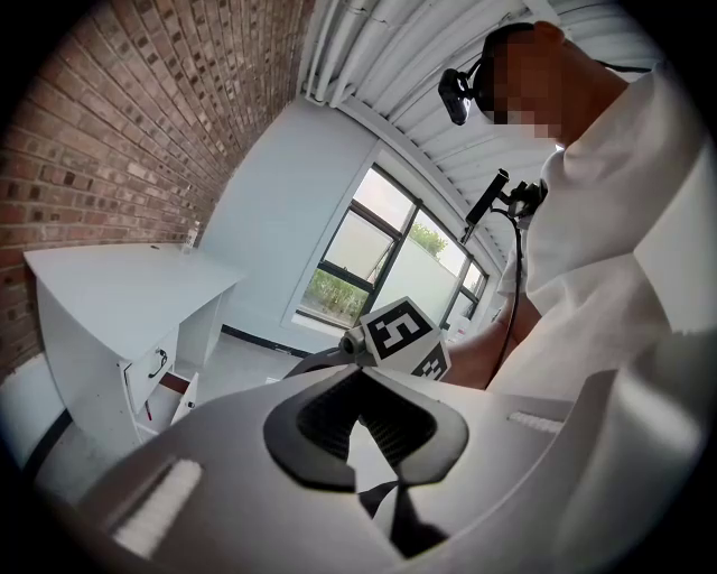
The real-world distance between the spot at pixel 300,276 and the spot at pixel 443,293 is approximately 2.63 meters.
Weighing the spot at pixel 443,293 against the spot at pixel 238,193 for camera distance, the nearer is the spot at pixel 238,193.
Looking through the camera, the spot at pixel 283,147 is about 1.37 meters away.
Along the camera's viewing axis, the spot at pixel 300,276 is 1.74 meters out.
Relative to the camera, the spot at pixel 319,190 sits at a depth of 1.62 meters.
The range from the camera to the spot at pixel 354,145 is 1.63 meters.
